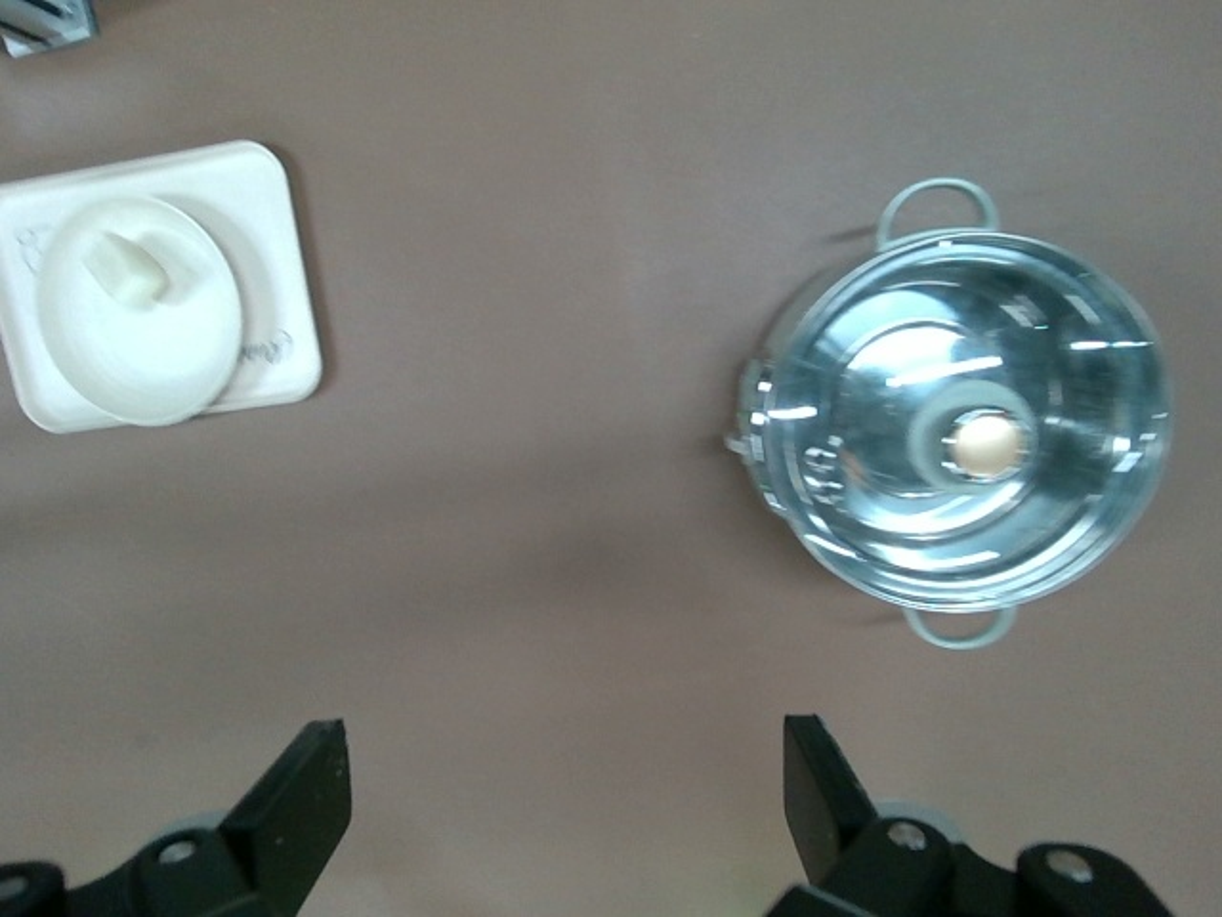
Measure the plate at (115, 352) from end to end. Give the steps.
Real size ≈ 20.1 cm
Endpoints: (139, 197), (139, 425)
Apparent size = 425 − 197 = 228 px
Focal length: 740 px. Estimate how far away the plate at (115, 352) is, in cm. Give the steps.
Distance = focal length × real size ÷ apparent size = 740 × 20.1 ÷ 228 = 65.2 cm
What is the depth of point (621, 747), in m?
0.68
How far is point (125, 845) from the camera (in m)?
0.78
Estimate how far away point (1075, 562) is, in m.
0.47
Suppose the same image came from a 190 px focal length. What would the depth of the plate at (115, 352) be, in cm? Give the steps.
Distance = focal length × real size ÷ apparent size = 190 × 20.1 ÷ 228 = 16.8 cm
